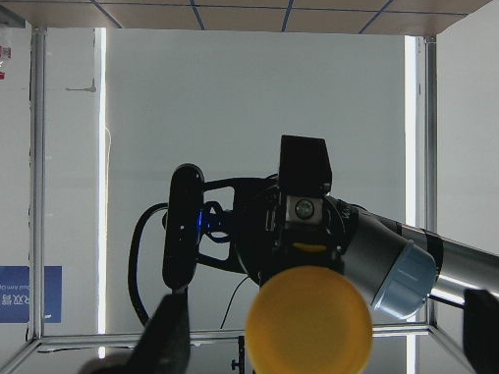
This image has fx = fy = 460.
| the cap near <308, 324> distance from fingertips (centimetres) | 1.3 |
